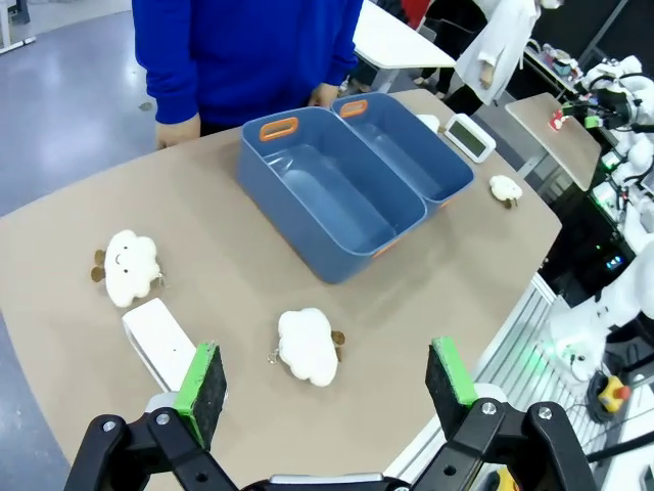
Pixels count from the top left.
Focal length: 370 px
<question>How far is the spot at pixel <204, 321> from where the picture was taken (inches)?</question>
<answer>Somewhere near 17.6 in.</answer>
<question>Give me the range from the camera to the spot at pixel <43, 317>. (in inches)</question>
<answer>I'd say 14.4 in.</answer>
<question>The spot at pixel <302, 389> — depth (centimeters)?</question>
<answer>44.5 cm from the camera.</answer>
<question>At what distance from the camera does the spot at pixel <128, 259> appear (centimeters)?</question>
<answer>Maybe 42.4 cm.</answer>
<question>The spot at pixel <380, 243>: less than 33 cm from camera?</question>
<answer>No</answer>
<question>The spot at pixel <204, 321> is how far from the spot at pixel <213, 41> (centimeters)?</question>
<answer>Straight line: 46.6 cm.</answer>
